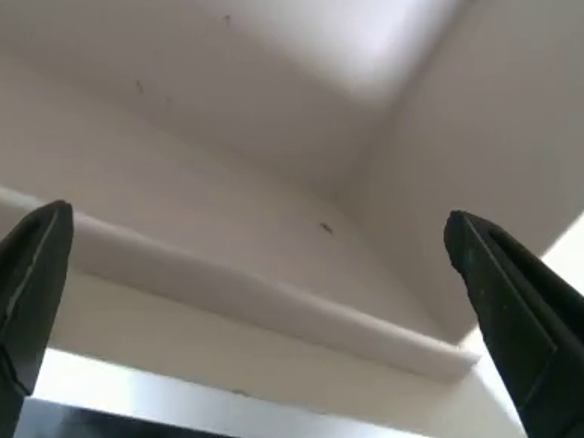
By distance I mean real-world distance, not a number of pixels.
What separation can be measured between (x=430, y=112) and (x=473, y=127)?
1.24 inches

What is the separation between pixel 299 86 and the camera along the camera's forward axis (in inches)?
10.66

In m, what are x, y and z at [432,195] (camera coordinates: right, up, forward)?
(0.066, 0.011, 0.247)

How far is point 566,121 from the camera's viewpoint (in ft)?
0.652

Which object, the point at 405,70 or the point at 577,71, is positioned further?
the point at 405,70

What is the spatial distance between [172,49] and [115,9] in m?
0.032

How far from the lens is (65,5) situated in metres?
0.219

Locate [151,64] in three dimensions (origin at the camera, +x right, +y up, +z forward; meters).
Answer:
(-0.070, 0.077, 0.243)

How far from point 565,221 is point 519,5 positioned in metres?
0.103

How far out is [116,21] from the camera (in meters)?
0.229

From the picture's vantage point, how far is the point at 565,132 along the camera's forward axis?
198 mm

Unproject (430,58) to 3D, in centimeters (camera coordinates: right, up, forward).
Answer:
(7.1, 8.4, 27.2)

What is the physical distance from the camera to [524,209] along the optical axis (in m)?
0.203

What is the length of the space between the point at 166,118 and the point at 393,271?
0.139 meters

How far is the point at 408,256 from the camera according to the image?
24.7 cm

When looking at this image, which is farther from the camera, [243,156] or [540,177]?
[243,156]

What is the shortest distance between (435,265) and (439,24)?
12.6cm

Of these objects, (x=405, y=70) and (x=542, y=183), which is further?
(x=405, y=70)

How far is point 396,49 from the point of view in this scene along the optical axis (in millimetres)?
272

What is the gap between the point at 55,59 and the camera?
22.8cm

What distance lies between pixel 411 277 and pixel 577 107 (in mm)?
94
